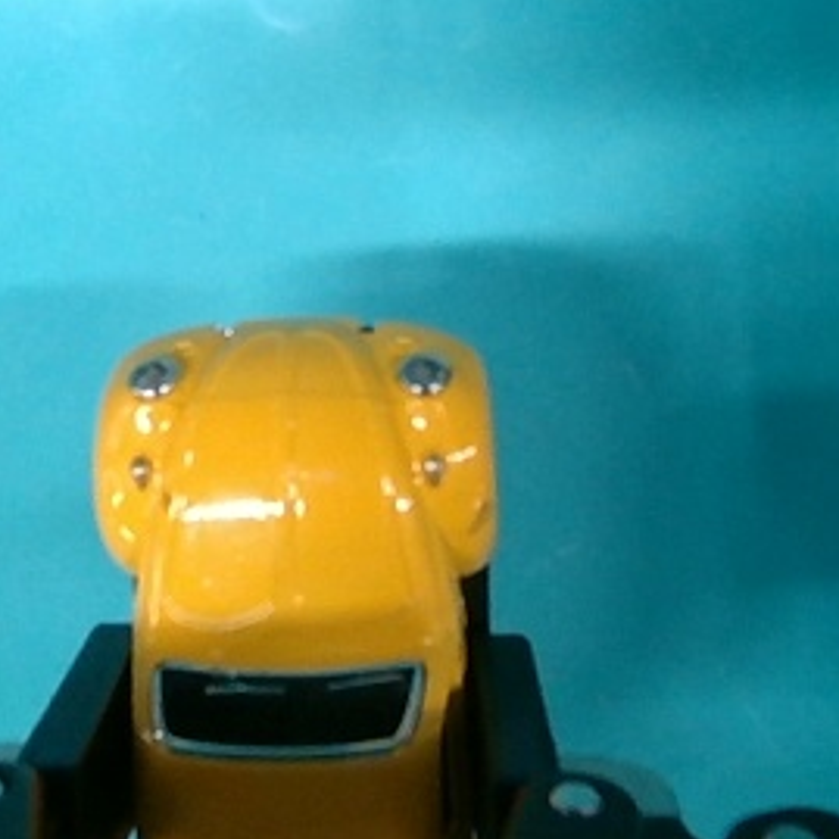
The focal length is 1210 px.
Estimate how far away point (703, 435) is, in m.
0.216
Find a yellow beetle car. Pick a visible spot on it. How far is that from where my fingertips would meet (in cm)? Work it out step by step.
Where the fingertips would meet: pixel (308, 742), depth ~ 16.4 cm
Yellow beetle car: pixel (294, 466), depth ~ 13.5 cm
Ahead = object depth - fingertip depth = 13.5 - 16.4 = -2.9 cm
Right of the fingertips ~ 0.0 cm
Down from the fingertips ~ -4.2 cm
Straight-line distance = sqrt(ahead**2 + right**2 + down**2) = sqrt((-2.9)**2 + 0.0**2 + (-4.2)**2) = 5.1 cm
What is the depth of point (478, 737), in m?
0.138
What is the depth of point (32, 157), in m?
0.214
